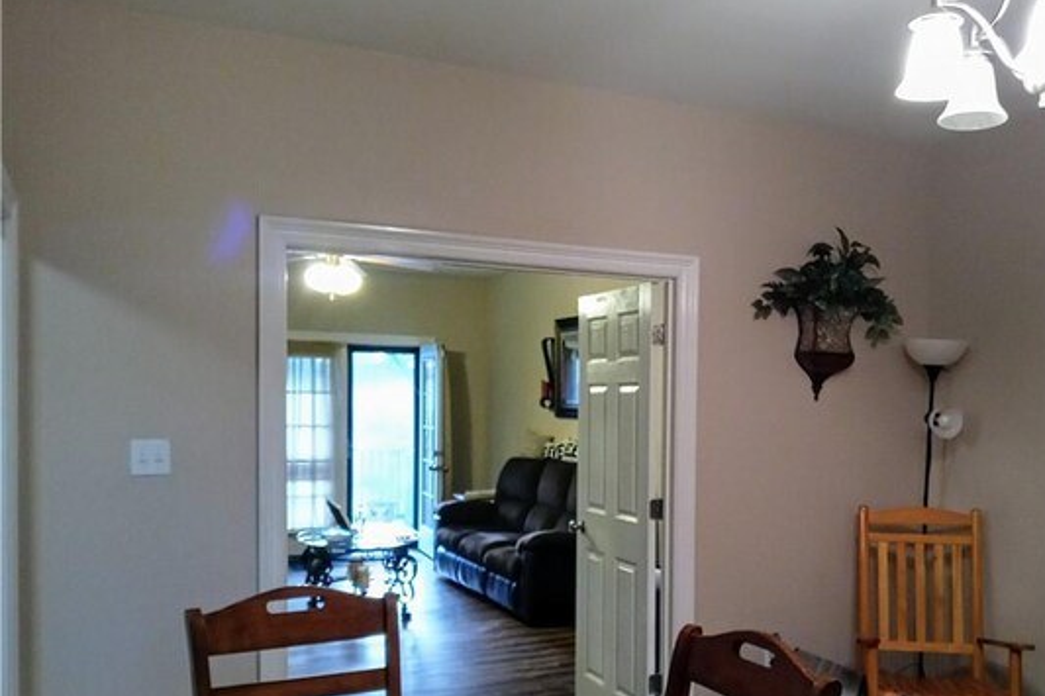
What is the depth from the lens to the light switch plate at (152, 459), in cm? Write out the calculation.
Opposite edges: (129, 457), (171, 457)
Actual span across the line of sight ≈ 12.6 cm
Span in pixels = 171 - 129 = 42 px
Focal length ≈ 890 px
Depth = focal length · actual span / span in pixels = 890 · 12.6 / 42 = 267.0 cm
